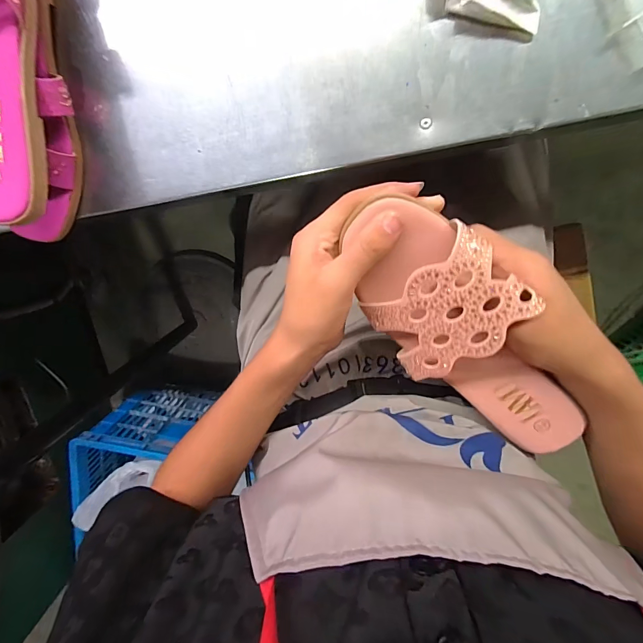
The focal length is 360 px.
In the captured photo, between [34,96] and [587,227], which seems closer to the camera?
[34,96]

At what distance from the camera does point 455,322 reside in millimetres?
247

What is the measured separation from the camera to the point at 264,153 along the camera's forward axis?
0.971 feet

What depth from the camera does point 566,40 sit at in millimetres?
259

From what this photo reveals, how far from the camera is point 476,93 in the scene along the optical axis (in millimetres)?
273

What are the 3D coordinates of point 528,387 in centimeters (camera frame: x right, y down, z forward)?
(16.3, 5.2, 29.3)

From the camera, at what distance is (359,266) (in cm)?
24.2

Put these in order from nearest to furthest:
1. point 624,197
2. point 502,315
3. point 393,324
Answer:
point 502,315 < point 393,324 < point 624,197

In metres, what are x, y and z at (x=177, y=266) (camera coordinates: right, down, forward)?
(-0.447, -0.173, 1.091)

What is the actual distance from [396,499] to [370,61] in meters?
0.31

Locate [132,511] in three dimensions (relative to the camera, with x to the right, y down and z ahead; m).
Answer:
(-0.148, 0.147, 0.278)

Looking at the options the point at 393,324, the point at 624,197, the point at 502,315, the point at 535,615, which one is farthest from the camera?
the point at 624,197

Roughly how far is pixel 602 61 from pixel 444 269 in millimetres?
205

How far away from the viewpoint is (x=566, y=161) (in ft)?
3.35

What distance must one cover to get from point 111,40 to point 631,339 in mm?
1354

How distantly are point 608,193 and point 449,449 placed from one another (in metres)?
1.08

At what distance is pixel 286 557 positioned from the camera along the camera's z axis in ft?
0.64

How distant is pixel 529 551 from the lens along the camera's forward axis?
0.19 meters

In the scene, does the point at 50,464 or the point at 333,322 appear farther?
the point at 50,464

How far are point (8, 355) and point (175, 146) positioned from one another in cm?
94.6

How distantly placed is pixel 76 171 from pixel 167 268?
85.1 centimetres

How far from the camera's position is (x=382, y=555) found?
18.1 centimetres

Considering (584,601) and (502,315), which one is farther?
(502,315)
